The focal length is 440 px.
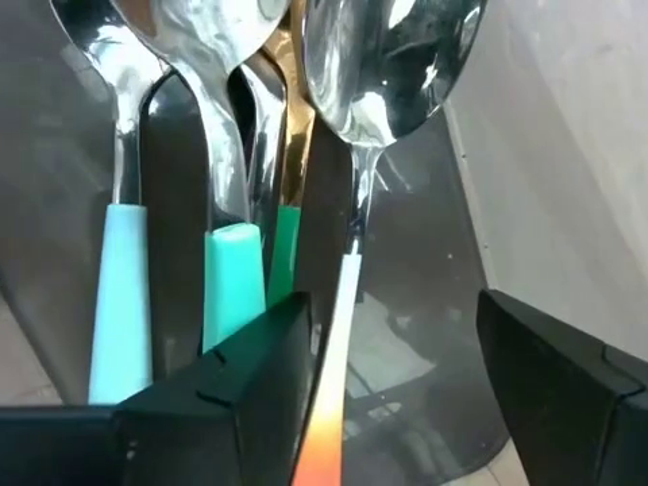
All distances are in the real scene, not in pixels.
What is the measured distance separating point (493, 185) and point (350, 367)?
66 millimetres

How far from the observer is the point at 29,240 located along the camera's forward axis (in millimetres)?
119

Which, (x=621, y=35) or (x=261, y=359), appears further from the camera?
(x=621, y=35)

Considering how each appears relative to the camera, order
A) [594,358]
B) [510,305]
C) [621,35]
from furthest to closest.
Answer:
[621,35] → [510,305] → [594,358]

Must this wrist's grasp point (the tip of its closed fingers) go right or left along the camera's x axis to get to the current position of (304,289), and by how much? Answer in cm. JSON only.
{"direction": "left", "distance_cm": 2.5}

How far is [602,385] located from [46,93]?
5.16 inches

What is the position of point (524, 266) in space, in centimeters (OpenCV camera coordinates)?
(5.9, 0.7, 12.4)

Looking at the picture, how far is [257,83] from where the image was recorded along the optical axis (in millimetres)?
94

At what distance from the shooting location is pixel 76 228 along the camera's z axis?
0.389 ft

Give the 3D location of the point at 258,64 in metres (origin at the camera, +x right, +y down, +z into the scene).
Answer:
(-0.014, -0.037, 0.093)

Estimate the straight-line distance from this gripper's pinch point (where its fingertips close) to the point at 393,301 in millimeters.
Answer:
17

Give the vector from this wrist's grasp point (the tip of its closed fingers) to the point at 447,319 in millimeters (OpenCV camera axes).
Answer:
(16, 5, 19)

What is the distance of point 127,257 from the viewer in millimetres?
104

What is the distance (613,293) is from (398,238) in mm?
70

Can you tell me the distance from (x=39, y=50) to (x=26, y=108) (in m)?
0.014

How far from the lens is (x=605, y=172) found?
4.68 inches

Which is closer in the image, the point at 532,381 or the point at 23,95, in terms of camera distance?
the point at 532,381

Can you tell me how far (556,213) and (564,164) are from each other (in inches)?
0.56

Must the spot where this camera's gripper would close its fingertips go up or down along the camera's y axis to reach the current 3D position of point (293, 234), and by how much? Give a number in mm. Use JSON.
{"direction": "up", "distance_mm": 20}

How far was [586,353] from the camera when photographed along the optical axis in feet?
0.223

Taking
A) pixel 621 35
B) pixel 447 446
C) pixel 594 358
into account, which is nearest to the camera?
pixel 594 358

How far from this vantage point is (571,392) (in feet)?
0.213

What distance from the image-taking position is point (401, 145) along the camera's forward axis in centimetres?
11.6

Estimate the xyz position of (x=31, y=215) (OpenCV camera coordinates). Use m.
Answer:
(-0.074, -0.007, 0.118)

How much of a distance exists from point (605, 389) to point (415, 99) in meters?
0.063

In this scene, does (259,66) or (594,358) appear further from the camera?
(259,66)

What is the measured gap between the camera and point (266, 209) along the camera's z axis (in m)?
0.100
